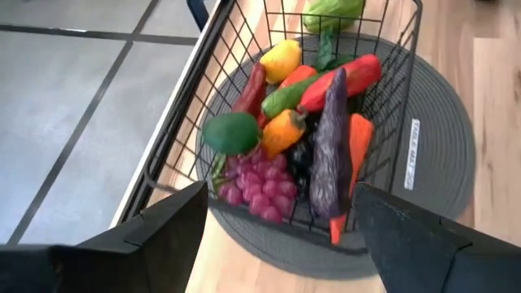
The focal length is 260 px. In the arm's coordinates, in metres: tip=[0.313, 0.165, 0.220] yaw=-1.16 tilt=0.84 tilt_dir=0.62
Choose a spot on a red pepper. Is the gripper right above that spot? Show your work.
Red pepper: at (362, 68)
Spot straight below the gripper: (315, 250)
Error right in the image ~ 0.078 m
Error up in the image ~ 0.203 m
Image right, in the arm's axes = (cos(yaw), sin(yaw)) = (cos(-1.16), sin(-1.16)) = (0.399, -0.917)
Image up, in the arm's axes = (-sin(yaw), cos(yaw)) = (0.917, 0.399)
Move = error right * image right + error up * image up = 0.078 * (0.399, -0.917) + 0.203 * (0.917, 0.399) = (0.217, 0.009) m
Target = tip + move = (0.313, 0.165) + (0.217, 0.009) = (0.530, 0.174) m
Length of the move = sqrt(0.217**2 + 0.009**2) = 0.217 m
Lined up (within 0.02 m)? 0.217 >= 0.02, so no
